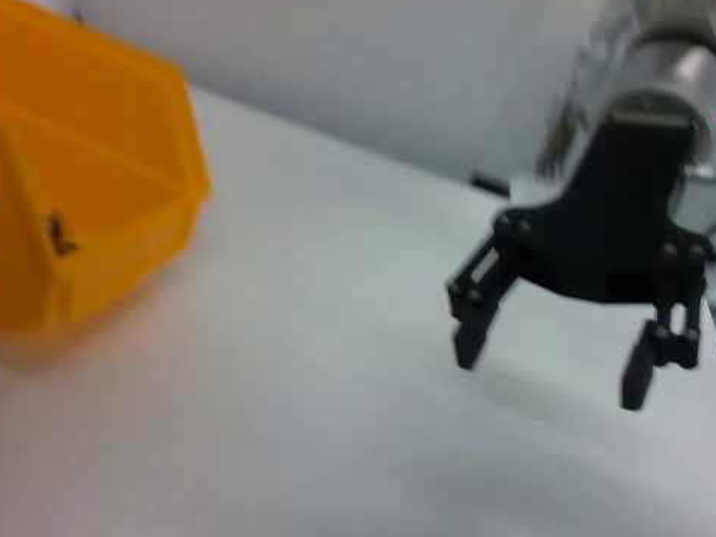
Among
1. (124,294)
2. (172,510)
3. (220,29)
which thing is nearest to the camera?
(172,510)

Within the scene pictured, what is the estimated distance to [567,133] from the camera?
2.51m

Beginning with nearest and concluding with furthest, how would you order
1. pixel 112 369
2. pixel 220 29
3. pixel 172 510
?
1. pixel 172 510
2. pixel 112 369
3. pixel 220 29

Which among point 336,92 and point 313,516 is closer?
point 313,516

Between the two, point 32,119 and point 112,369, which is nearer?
point 112,369

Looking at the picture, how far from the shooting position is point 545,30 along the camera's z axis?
258.1 cm

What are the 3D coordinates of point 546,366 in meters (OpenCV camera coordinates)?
(0.123, 0.064, 0.595)

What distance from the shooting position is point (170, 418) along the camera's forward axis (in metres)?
0.44

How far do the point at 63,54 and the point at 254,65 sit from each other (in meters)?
0.36

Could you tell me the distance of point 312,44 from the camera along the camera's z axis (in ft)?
2.77

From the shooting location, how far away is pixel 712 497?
1.718ft

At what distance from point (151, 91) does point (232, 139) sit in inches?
10.40

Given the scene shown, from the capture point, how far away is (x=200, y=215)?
63.3 cm

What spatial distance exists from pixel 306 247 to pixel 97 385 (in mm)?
224

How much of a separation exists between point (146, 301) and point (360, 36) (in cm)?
40.6

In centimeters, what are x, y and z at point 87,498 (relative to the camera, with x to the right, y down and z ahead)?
(-11.4, 9.7, 38.5)

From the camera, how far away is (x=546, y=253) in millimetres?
403

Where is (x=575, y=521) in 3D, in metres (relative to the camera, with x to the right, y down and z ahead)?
(0.111, 0.129, 0.467)

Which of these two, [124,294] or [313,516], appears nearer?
[313,516]

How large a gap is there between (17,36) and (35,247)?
176 millimetres

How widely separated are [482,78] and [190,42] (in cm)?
27.2

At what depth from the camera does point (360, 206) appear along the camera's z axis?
2.387 feet

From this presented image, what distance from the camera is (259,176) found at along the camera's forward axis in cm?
72.0
